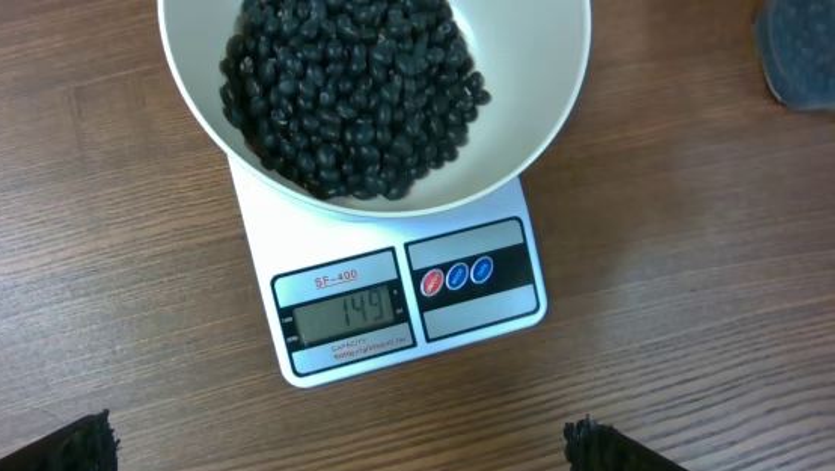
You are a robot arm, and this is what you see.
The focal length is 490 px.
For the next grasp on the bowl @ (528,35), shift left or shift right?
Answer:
right
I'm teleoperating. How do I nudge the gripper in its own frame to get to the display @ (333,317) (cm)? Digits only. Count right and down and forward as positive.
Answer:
[-1.1, +6.3, +15.2]
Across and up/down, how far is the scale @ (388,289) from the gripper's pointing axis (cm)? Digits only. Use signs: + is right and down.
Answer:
[+1.8, +5.1]
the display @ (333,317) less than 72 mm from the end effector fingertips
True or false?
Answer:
false
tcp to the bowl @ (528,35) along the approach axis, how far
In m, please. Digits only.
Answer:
0.181
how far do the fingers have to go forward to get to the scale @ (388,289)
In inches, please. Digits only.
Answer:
6.3
